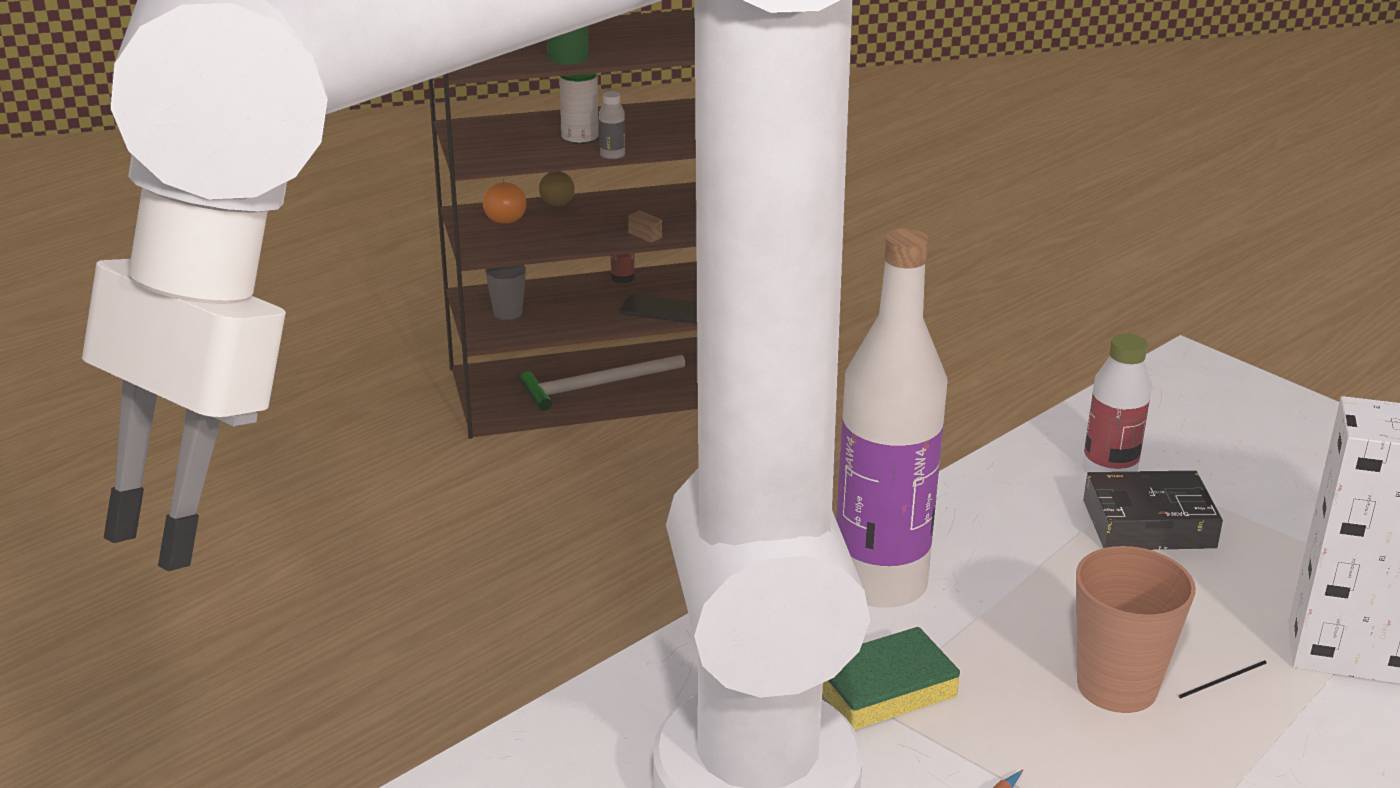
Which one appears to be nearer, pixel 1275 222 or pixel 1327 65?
pixel 1275 222

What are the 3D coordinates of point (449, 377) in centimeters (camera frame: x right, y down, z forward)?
(-49.1, -3.2, 338.2)

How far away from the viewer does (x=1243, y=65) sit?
16.219ft

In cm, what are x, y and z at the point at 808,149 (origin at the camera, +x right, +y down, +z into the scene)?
(5.7, -12.7, 89.9)

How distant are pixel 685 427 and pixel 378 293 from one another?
84.6 cm

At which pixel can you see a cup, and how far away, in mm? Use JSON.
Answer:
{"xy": [1126, 640], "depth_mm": 1199}

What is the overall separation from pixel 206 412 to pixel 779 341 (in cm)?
31.4

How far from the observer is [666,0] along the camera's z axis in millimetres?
4654

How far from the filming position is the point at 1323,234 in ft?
13.061

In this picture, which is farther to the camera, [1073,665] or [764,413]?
[1073,665]

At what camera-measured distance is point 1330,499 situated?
1220 millimetres

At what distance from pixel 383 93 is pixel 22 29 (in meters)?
3.744

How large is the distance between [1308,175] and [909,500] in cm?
332.3

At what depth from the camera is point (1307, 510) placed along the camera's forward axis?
4.820 feet

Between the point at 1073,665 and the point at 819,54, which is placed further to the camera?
the point at 1073,665

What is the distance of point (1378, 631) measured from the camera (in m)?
1.254

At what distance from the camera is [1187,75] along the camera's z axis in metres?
4.869

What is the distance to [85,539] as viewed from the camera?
9.538 feet
